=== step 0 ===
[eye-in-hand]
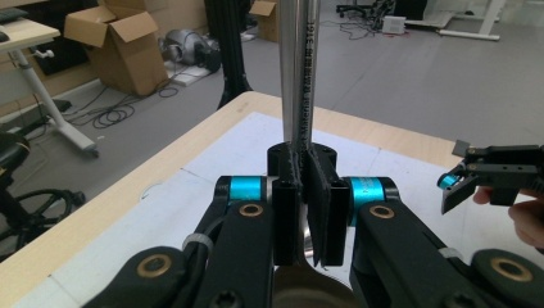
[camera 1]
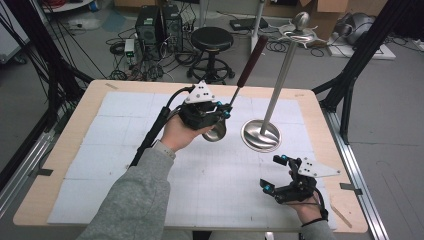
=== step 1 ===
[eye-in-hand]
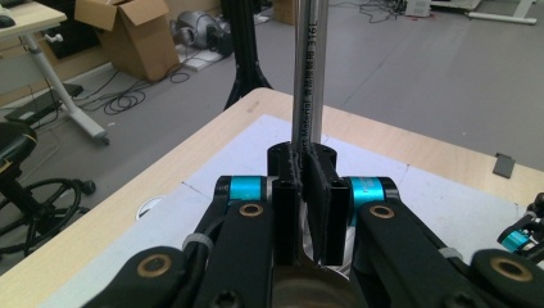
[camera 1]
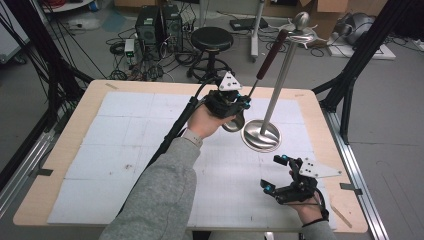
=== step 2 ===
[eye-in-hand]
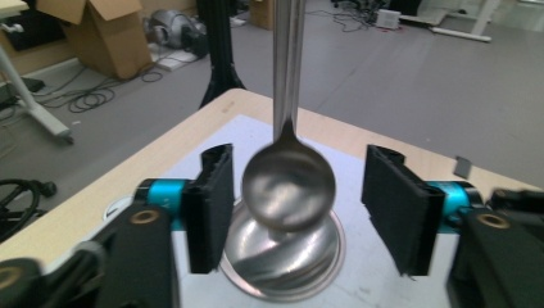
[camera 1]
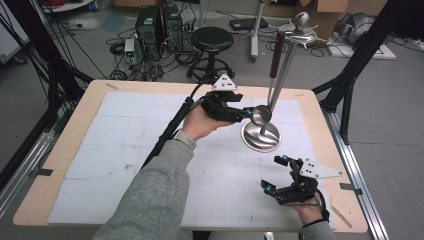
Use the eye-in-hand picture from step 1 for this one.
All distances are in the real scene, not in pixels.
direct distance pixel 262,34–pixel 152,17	1.20m
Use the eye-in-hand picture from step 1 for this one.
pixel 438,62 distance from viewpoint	2.03m
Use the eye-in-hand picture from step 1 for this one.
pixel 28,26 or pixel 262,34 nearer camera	pixel 28,26
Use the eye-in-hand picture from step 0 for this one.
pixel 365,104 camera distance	1.84m
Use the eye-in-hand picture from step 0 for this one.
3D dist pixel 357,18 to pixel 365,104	2.24m
